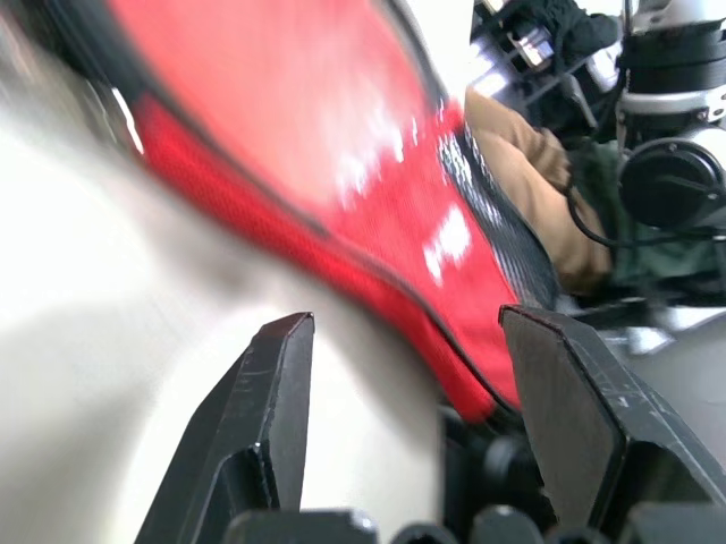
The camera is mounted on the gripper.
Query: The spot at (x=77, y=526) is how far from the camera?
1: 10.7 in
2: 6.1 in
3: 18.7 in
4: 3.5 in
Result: 4
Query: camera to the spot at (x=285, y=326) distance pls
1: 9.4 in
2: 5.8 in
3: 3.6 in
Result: 3
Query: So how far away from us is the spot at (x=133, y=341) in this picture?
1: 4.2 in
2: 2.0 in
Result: 1
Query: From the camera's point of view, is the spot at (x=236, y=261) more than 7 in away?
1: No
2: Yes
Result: 1
